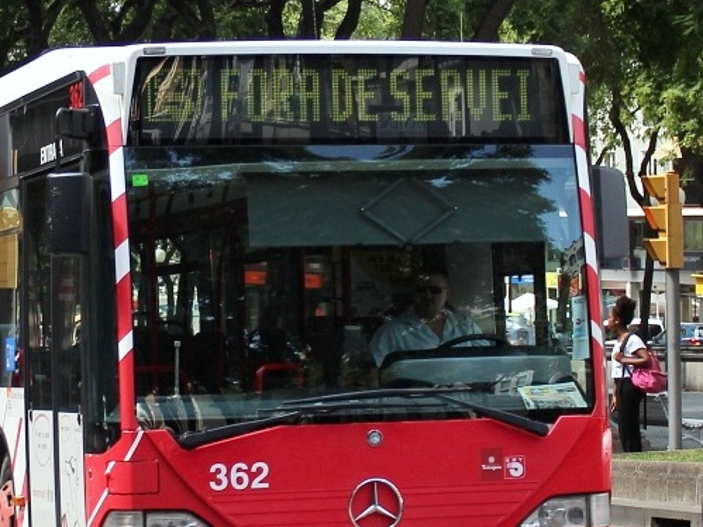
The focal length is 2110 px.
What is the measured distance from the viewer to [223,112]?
390 inches

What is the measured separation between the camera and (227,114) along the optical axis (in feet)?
32.5

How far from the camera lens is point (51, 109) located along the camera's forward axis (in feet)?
34.7

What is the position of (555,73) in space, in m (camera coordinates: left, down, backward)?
(-1.01, -0.94, -10.52)

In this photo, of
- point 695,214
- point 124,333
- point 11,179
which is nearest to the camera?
point 124,333

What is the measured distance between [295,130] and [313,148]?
0.12 meters

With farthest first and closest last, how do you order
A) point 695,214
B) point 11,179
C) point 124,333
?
point 695,214, point 11,179, point 124,333

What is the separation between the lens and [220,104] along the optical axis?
9920 mm

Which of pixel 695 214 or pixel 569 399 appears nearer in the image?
pixel 569 399

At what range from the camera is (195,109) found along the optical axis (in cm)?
987

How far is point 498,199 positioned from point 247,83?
4.36 ft

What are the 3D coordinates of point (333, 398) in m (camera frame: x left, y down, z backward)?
(0.09, 0.62, -9.77)

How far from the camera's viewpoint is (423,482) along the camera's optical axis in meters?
9.96

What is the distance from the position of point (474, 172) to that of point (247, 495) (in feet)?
6.26

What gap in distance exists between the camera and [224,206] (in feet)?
32.1

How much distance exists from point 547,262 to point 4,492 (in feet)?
11.1

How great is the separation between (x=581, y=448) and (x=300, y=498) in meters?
1.45

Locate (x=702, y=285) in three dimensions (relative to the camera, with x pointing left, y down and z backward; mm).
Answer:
(-13168, 812, -80347)

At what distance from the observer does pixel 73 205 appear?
944 centimetres

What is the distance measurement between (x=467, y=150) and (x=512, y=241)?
1.63ft

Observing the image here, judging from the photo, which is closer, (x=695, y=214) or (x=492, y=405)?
(x=492, y=405)

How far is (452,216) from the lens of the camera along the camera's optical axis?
33.0 ft
